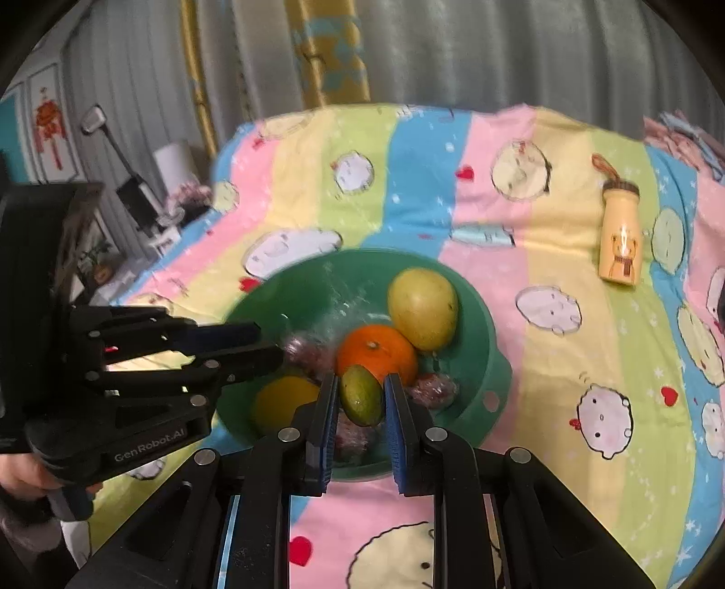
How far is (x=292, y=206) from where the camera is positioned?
1.678 feet

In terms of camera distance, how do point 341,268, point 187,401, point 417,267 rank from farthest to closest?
point 341,268 > point 417,267 > point 187,401

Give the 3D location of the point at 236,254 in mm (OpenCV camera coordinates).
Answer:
(-217, -97, 451)

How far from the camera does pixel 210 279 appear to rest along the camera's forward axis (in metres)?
0.407

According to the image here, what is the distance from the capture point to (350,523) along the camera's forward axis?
0.150 m

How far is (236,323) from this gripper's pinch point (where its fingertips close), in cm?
9.1

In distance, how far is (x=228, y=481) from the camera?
60 millimetres

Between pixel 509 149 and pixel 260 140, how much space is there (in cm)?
48.8

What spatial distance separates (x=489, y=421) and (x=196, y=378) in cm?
14.2

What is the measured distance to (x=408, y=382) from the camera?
0.196 metres

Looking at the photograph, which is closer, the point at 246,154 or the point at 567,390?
the point at 567,390

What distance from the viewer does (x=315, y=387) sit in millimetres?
197

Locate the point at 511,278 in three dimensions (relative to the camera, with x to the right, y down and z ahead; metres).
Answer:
(0.182, -0.037, 0.300)

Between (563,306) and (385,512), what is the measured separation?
272 millimetres

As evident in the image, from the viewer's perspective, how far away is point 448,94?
594 mm

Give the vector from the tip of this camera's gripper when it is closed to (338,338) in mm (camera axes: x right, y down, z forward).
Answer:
(-19, -13, 100)

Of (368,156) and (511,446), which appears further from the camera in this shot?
(368,156)

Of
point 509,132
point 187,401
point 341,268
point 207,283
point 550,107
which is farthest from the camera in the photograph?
point 550,107

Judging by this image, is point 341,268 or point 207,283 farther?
point 207,283

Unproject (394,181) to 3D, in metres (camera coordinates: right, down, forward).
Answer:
(0.055, -0.208, 0.417)

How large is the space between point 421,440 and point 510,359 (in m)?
0.188

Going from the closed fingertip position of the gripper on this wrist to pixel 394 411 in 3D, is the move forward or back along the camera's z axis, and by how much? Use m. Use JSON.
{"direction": "back", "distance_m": 0.036}

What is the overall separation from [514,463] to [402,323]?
14.4 cm

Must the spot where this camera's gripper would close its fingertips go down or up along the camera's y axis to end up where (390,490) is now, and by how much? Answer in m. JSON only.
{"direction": "down", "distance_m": 0.089}

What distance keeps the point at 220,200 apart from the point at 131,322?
0.558 m

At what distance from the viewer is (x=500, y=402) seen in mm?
131

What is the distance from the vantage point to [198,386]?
10.5 cm
